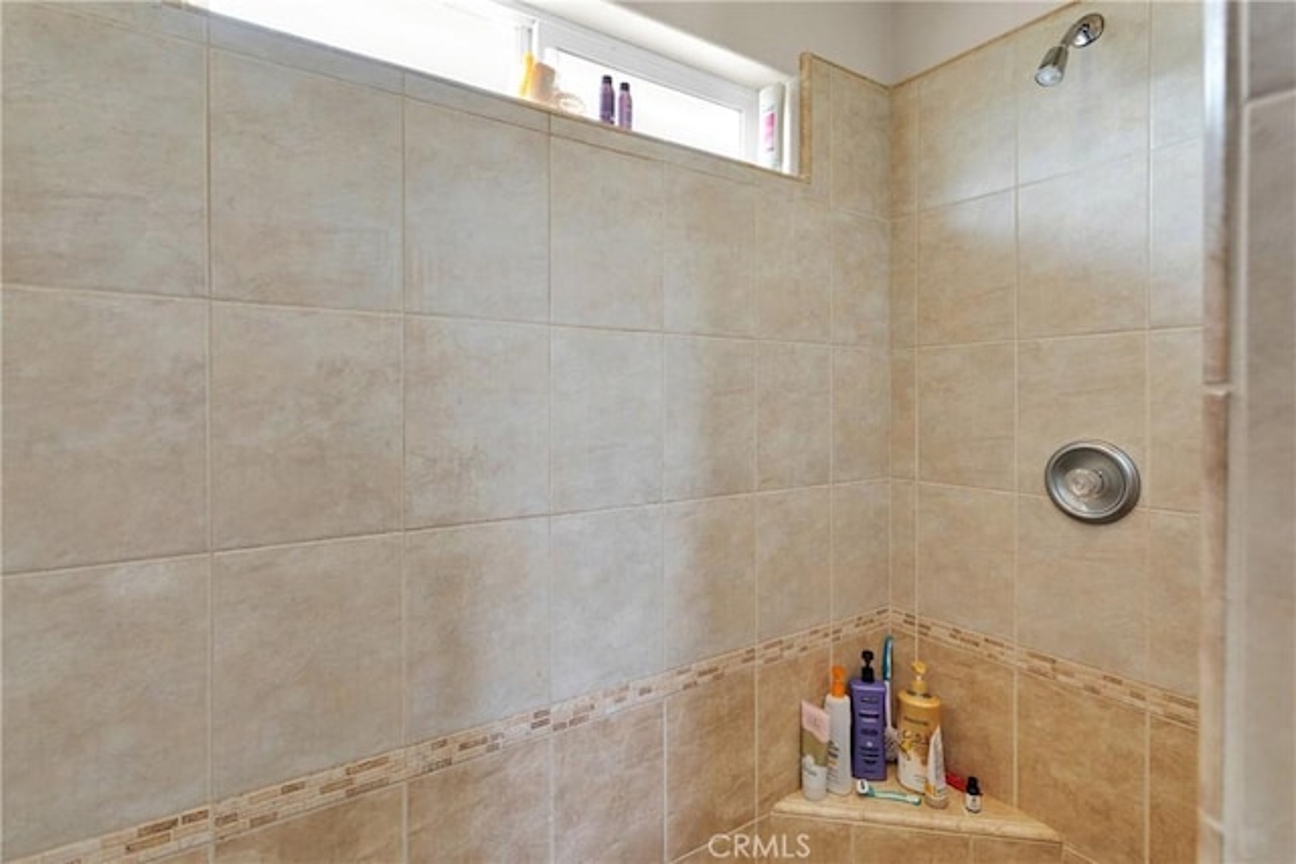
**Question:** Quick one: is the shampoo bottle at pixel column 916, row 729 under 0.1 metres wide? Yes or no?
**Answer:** yes

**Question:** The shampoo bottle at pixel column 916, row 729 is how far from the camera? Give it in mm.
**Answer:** It's roughly 1293 millimetres from the lens.

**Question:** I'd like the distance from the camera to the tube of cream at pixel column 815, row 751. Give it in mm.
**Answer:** Approximately 1276 millimetres.

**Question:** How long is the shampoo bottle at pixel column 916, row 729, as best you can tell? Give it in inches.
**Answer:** It comes to about 8.9 inches.

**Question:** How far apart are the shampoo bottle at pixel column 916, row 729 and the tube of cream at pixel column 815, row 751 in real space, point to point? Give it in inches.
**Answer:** About 7.3 inches, straight-line.

